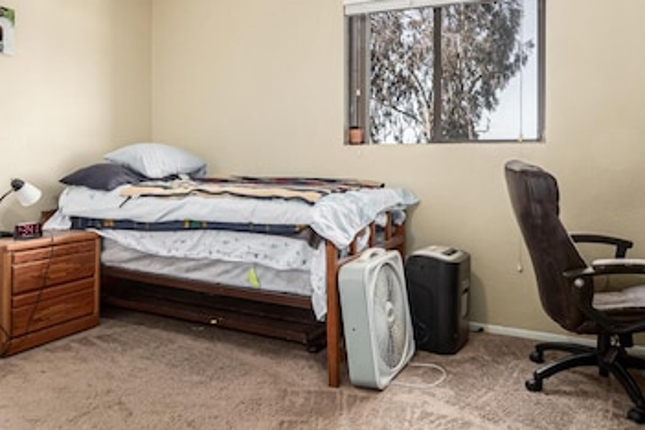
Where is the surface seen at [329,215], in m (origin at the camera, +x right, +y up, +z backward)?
(0.03, 0.00, -2.72)

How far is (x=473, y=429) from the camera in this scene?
235cm

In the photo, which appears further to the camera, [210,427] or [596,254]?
[596,254]

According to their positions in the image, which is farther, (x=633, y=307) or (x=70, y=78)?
(x=70, y=78)

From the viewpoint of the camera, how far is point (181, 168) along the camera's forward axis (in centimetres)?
403

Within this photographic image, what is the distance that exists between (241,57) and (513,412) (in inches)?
117

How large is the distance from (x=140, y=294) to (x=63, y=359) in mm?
871

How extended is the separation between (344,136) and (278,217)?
49.9 inches

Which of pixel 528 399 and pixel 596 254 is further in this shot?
pixel 596 254

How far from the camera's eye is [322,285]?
2721 millimetres

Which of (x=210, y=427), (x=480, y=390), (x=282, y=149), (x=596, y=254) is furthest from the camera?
(x=282, y=149)

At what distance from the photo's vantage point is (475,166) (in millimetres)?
3560

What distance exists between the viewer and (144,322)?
3.59 m

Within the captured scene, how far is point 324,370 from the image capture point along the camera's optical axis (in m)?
2.90

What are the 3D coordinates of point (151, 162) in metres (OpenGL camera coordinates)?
(-1.17, 0.36, -3.77)

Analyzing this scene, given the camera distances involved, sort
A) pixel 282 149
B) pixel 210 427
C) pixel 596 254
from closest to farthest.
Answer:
pixel 210 427
pixel 596 254
pixel 282 149

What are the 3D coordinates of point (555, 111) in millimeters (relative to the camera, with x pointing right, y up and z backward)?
(1319, 605, -3337)

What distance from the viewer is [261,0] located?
4096 mm

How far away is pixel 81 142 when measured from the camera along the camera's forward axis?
3.94 meters

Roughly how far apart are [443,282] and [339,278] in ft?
2.44

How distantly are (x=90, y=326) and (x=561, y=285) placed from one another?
2585 mm

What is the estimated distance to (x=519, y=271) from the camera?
3.52 metres

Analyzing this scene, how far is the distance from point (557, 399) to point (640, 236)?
44.5 inches
